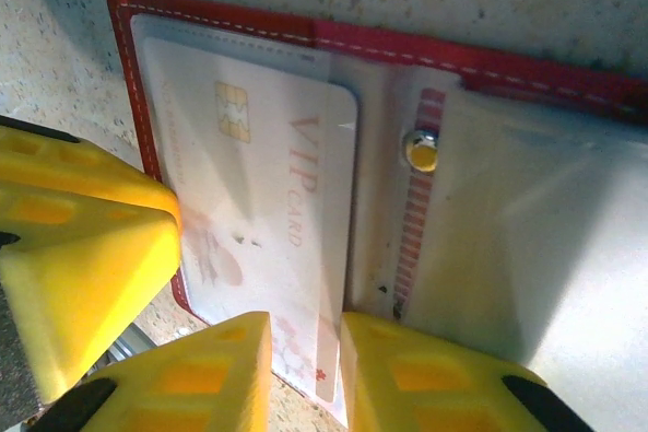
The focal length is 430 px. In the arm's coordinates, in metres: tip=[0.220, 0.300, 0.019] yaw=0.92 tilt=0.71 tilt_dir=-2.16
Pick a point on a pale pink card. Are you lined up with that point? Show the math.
Pale pink card: at (277, 191)
Spot straight below the gripper: (326, 314)
Error right in the picture ≈ -0.013 m
Error up in the picture ≈ 0.028 m
Picture right, in the arm's axes = (cos(yaw), sin(yaw)) = (cos(0.92), sin(0.92)) = (0.606, 0.796)
Picture up, in the arm's axes = (-sin(yaw), cos(yaw)) = (-0.796, 0.606)
Move = error right * picture right + error up * picture up = -0.013 * (0.606, 0.796) + 0.028 * (-0.796, 0.606) = (-0.030, 0.007) m
New position = tip + move = (0.220, 0.300) + (-0.030, 0.007) = (0.190, 0.307) m
Distance to move = sqrt((-0.030)^2 + 0.007^2) = 0.031 m
Lined up (within 0.02 m)? 0.031 >= 0.02, so no
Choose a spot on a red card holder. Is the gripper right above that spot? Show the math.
Red card holder: at (408, 49)
Spot straight below the gripper: (326, 314)
Error right in the picture ≈ 0.013 m
Error up in the picture ≈ 0.061 m
Picture right, in the arm's axes = (cos(yaw), sin(yaw)) = (cos(0.92), sin(0.92)) = (0.606, 0.796)
Picture up, in the arm's axes = (-sin(yaw), cos(yaw)) = (-0.796, 0.606)
Move = error right * picture right + error up * picture up = 0.013 * (0.606, 0.796) + 0.061 * (-0.796, 0.606) = (-0.041, 0.047) m
New position = tip + move = (0.220, 0.300) + (-0.041, 0.047) = (0.179, 0.347) m
Distance to move = sqrt((-0.041)^2 + 0.047^2) = 0.062 m
Lined up (within 0.02 m)? 0.062 >= 0.02, so no
